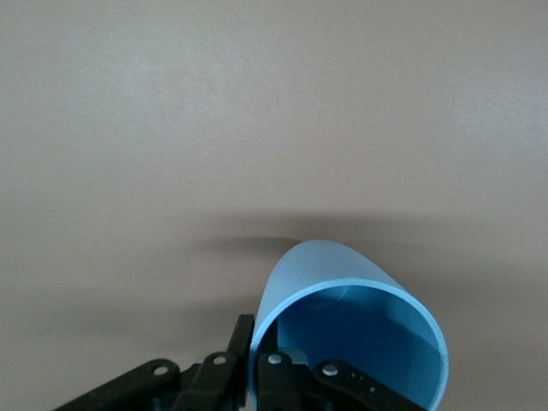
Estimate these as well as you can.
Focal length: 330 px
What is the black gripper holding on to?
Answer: A light blue cup
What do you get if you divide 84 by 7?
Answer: Dividing 84 by 7 gives 12.
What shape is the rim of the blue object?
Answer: Round
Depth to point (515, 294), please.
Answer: About 250 millimeters.
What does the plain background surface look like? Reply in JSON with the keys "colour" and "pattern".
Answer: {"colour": "beige-grey", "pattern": "plain"}
